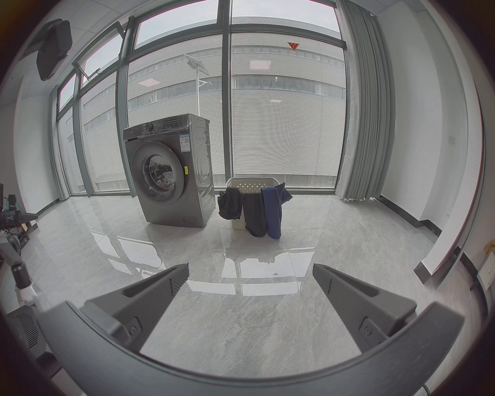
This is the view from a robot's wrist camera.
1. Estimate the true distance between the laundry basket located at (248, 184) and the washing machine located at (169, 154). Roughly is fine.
~0.63 m
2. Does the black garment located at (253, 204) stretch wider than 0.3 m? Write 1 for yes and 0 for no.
0
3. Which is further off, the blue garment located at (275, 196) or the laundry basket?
the laundry basket
